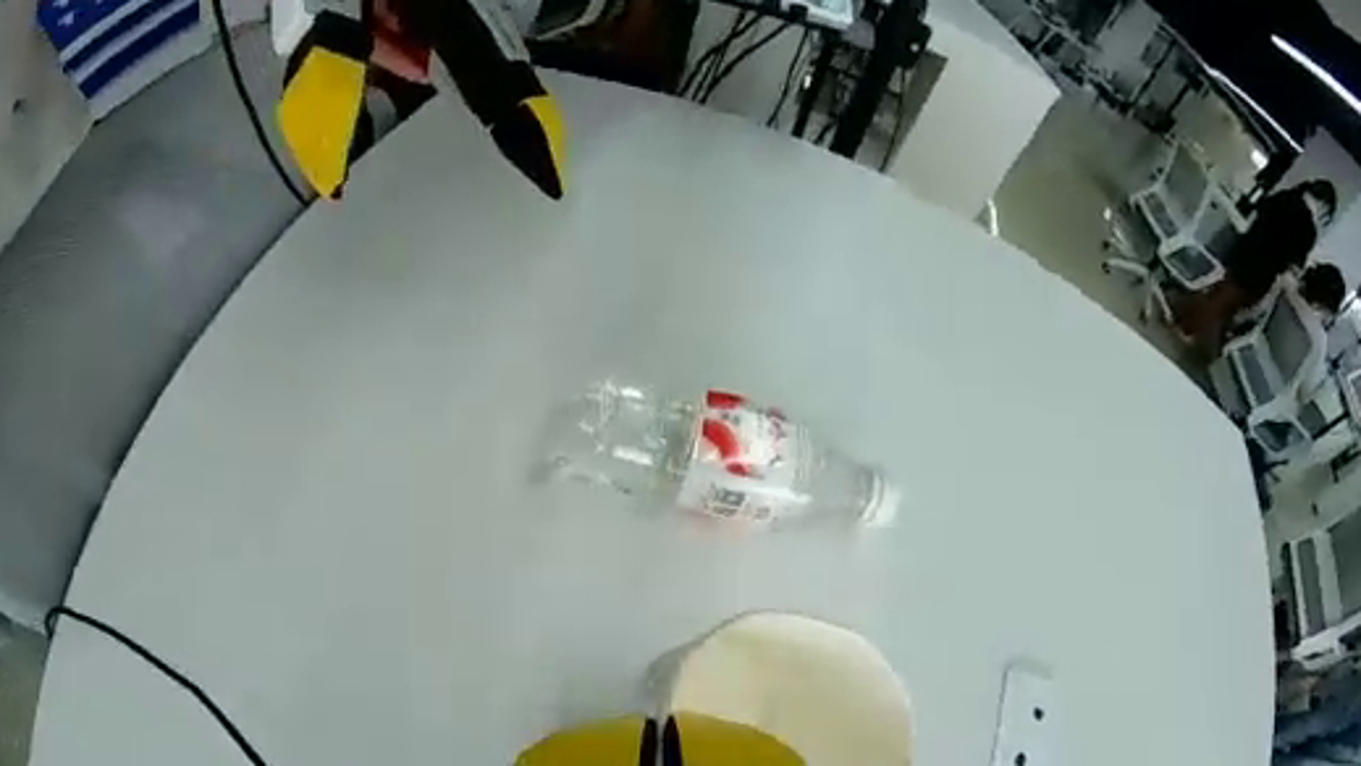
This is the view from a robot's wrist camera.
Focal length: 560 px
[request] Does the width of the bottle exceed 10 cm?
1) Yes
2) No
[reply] 2
